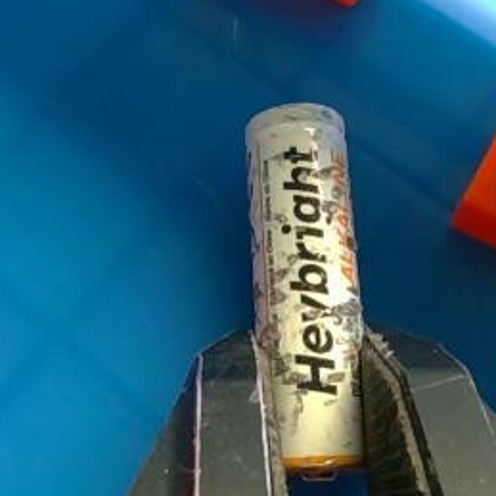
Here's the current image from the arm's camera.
* **width of the battery at column 303, row 246:** 0.5in
